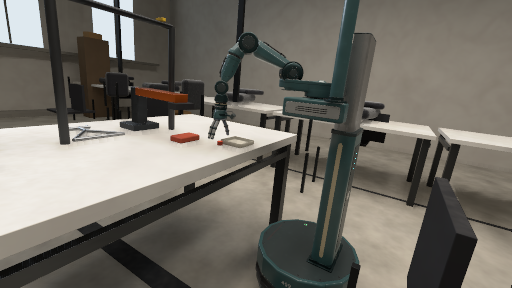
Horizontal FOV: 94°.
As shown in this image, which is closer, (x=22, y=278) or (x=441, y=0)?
(x=22, y=278)

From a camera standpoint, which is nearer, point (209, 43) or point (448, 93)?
point (448, 93)

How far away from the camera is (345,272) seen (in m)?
1.13

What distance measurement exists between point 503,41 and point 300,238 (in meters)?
4.91

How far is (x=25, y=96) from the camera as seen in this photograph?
5015 millimetres

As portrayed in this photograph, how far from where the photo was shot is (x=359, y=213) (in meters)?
2.19

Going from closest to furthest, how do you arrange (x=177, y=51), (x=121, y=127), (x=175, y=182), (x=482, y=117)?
(x=175, y=182) → (x=121, y=127) → (x=482, y=117) → (x=177, y=51)

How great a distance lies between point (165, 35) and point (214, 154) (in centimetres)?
775.7

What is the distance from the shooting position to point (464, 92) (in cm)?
414.2

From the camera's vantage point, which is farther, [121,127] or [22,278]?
[121,127]

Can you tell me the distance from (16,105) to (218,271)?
607.8cm

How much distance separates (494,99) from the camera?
3.96 metres

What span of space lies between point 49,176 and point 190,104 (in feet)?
2.13

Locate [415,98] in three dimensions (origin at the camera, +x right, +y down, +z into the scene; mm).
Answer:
(3001, -856, 4520)

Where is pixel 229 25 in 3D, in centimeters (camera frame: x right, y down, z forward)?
(-70.5, -315.5, 639.5)

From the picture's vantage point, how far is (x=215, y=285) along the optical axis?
1.28 m

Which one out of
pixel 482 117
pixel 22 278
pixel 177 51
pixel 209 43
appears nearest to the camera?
pixel 22 278

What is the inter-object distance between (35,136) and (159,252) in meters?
0.91

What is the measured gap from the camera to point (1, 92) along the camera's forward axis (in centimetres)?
470.7

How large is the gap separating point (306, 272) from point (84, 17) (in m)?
7.13

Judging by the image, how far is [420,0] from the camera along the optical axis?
4.25 m

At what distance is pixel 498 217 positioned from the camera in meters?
2.36

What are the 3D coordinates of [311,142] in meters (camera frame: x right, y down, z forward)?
(1.137, -0.031, 4.921)
